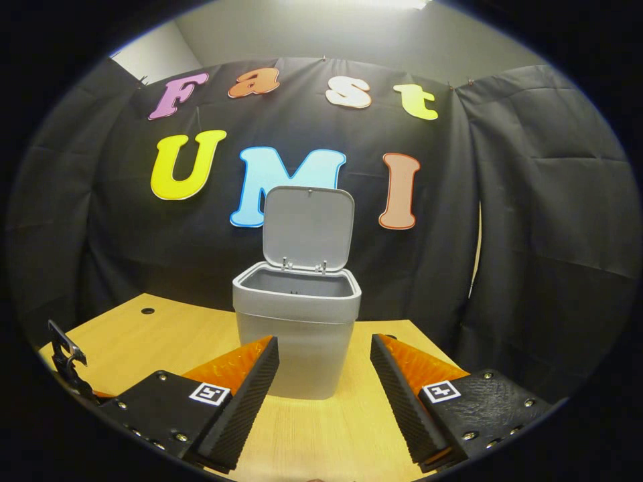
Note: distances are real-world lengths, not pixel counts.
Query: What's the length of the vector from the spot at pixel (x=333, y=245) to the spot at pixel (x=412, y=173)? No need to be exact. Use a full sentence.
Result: In the real scene, the spot at pixel (x=333, y=245) and the spot at pixel (x=412, y=173) are separated by 489 millimeters, point to point.
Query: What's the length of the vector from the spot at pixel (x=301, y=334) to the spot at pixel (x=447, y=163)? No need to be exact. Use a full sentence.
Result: In the real scene, the spot at pixel (x=301, y=334) and the spot at pixel (x=447, y=163) are separated by 866 millimeters, point to point.
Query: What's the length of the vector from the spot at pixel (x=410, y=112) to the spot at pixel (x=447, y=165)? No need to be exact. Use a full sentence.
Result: In the real scene, the spot at pixel (x=410, y=112) and the spot at pixel (x=447, y=165) are separated by 298 millimeters, point to point.
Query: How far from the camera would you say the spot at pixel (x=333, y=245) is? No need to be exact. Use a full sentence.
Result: The camera sees the spot at pixel (x=333, y=245) at a depth of 469 millimeters.
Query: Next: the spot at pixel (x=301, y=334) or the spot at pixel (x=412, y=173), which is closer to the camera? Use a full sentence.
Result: From the camera's viewpoint, the closer of the spot at pixel (x=301, y=334) and the spot at pixel (x=412, y=173) is the spot at pixel (x=301, y=334).
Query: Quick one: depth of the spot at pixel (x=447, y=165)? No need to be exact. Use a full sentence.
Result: In camera coordinates, the spot at pixel (x=447, y=165) has a depth of 709 millimeters.
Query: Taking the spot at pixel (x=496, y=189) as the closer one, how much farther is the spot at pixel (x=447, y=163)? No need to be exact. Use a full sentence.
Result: Measured from the camera, the spot at pixel (x=447, y=163) sits behind the spot at pixel (x=496, y=189) by 114 millimeters.
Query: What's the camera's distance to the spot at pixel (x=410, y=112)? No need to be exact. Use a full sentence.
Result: From the lens, the spot at pixel (x=410, y=112) is about 678 millimeters away.
